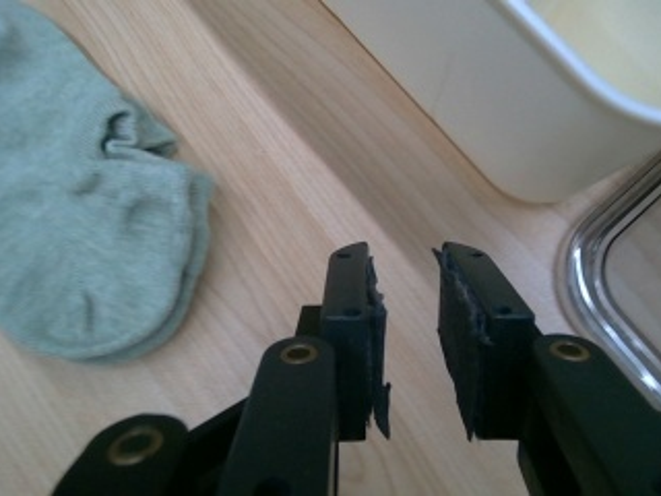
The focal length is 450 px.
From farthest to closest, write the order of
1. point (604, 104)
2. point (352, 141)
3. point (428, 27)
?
point (352, 141), point (428, 27), point (604, 104)

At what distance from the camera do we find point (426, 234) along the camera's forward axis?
0.539 feet

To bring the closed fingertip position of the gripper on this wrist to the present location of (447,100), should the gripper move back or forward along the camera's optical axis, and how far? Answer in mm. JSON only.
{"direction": "forward", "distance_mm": 36}

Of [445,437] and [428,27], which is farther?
[445,437]

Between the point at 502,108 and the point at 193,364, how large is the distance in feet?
0.422

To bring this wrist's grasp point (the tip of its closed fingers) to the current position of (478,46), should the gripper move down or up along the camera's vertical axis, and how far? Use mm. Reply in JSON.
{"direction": "up", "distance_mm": 59}

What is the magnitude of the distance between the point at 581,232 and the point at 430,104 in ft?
0.242

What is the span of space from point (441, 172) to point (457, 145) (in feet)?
0.043

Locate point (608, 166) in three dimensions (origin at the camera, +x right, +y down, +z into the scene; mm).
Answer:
(76, -22, 117)

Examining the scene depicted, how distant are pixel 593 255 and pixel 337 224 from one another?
0.313 ft

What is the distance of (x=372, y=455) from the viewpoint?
0.149 m

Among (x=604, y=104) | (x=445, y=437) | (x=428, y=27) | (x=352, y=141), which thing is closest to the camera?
(x=604, y=104)

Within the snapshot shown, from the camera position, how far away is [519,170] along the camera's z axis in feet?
0.461

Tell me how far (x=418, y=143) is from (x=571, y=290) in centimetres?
7.9

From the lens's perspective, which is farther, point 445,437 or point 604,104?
point 445,437

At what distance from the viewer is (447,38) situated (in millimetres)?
124

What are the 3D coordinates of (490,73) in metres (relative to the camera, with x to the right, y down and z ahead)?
(0.043, -0.047, 0.117)

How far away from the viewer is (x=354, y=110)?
0.176m

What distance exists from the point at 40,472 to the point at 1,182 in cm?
9.9

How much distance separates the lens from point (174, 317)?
0.513ft

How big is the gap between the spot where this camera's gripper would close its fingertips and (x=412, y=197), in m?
0.063

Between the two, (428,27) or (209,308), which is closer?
(428,27)

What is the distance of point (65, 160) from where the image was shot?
0.167 m

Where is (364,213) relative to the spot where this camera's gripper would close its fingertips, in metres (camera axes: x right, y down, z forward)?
(-0.005, -0.019, 0.055)

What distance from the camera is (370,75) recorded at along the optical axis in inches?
7.03

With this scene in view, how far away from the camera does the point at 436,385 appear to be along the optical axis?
0.153 m

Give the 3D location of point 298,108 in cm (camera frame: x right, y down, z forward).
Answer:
(-1.2, -5.4, 17.7)
